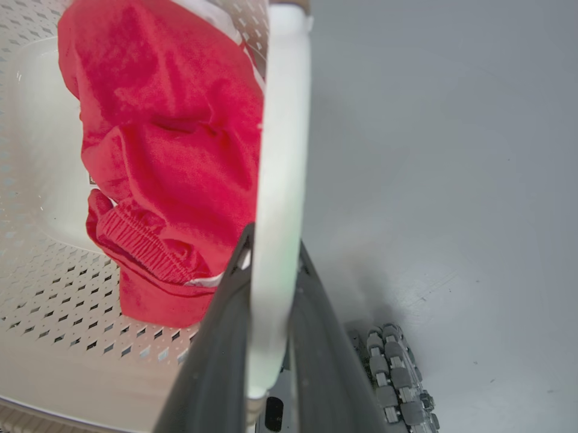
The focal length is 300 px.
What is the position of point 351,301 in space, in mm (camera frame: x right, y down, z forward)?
(93, 127, 454)

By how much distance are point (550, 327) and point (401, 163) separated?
0.963 ft

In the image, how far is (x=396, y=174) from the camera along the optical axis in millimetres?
399

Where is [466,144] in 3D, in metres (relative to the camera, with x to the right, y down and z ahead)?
(0.216, -0.089, 0.378)

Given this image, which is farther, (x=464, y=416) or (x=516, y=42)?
(x=464, y=416)

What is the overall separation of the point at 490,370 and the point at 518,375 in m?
0.037

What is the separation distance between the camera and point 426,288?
0.426m

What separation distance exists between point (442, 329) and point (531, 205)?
7.78 inches

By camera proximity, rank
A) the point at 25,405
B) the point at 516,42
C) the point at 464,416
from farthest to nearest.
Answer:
the point at 464,416 → the point at 516,42 → the point at 25,405

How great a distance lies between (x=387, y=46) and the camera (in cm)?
35.4

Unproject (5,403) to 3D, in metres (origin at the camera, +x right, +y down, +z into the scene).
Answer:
(-0.253, 0.168, 0.235)

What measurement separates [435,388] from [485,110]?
0.398 m

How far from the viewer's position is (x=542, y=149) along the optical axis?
0.366m

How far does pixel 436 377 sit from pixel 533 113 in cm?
37.9

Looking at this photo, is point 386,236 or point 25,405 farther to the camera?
point 386,236

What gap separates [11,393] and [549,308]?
616mm

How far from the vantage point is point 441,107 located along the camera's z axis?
14.73 inches

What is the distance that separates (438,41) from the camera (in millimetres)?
350

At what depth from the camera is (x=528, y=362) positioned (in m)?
0.423

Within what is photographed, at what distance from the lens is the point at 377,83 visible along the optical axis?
0.372 meters

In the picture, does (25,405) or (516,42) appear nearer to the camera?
(25,405)

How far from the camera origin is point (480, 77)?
14.14 inches

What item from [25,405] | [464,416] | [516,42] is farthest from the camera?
[464,416]
